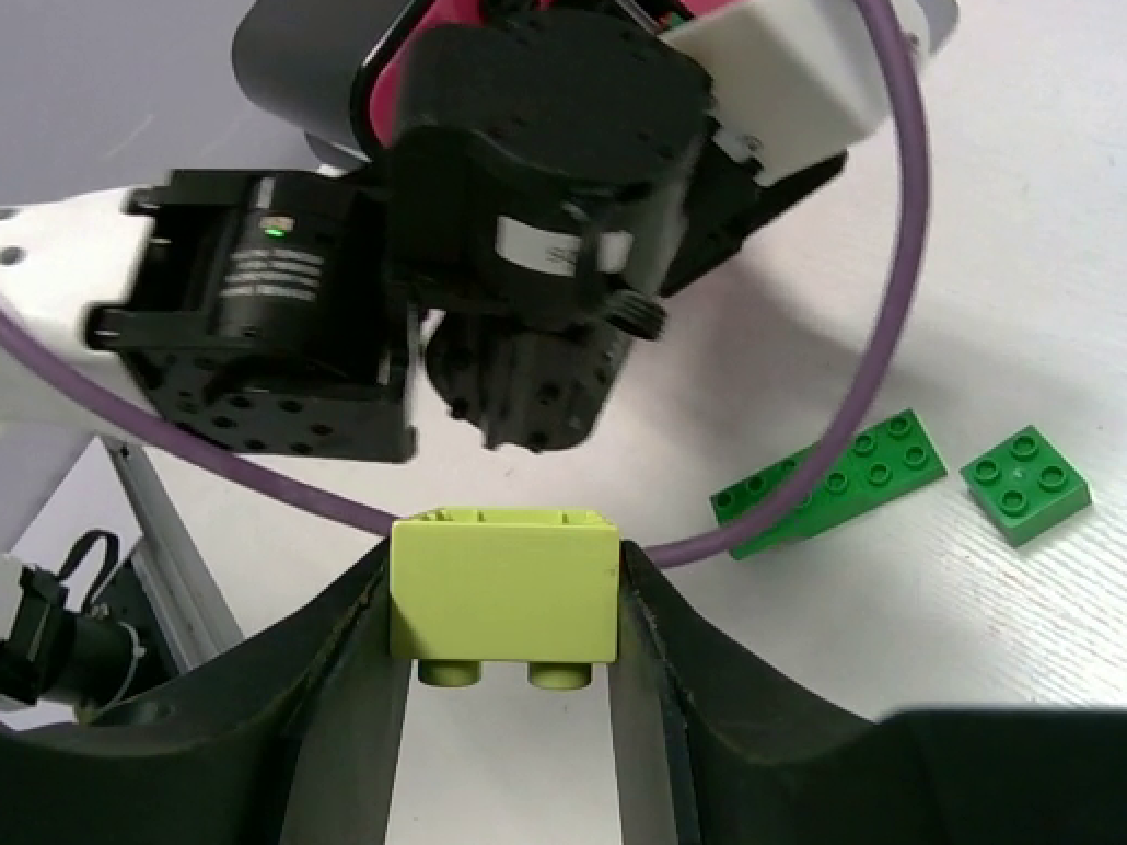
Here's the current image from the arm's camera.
**Question:** Which side of the small green brick at (x=1023, y=482), right or left as the camera sees it, would you poke so that it slides farther from the yellow-green lego at (x=513, y=585)?
**Answer:** left

**Question:** Using a heat-style depth colormap where near is light and far is dark, would the small green brick at (x=1023, y=482) or the yellow-green lego at (x=513, y=585) be the darker patch? Answer the yellow-green lego at (x=513, y=585) or the small green brick at (x=1023, y=482).
**Answer:** the small green brick

**Question:** Which has fewer pixel columns between it and the image's left edge: the yellow-green lego at (x=513, y=585) or the small green brick at (x=1023, y=482)?
**Answer:** the yellow-green lego

